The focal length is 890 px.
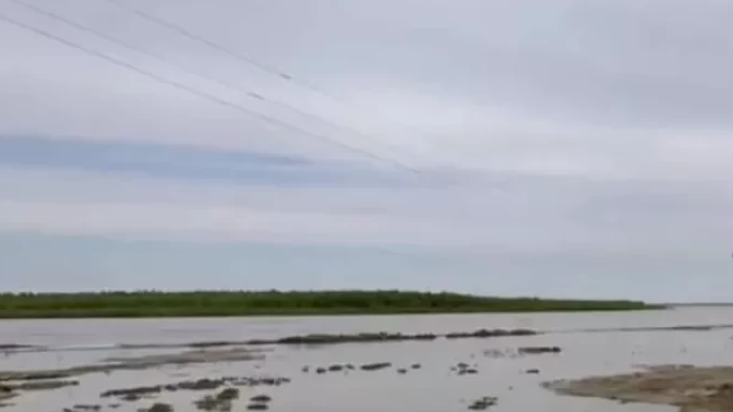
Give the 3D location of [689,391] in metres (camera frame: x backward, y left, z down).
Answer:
(-18.28, -6.90, 3.97)

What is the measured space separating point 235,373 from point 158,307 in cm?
4906

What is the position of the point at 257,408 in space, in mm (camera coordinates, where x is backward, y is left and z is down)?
(-16547, 1978, 3745)

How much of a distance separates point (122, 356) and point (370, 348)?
981cm

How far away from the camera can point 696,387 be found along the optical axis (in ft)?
62.3

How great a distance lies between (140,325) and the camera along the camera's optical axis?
5168cm

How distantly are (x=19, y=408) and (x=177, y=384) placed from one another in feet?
15.1

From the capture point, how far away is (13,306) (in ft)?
235

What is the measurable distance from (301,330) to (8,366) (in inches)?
936

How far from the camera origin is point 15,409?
54.1 ft

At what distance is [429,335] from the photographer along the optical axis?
43762 mm

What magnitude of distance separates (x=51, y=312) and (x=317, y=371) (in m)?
47.6

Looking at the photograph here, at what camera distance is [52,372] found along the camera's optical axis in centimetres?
2382

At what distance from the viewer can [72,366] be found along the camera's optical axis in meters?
25.5

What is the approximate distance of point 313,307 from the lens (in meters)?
79.2

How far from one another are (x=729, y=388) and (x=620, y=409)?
3.77m

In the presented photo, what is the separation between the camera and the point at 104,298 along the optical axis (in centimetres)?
7996

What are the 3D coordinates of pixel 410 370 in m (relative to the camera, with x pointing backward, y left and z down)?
(-24.79, -1.26, 4.62)
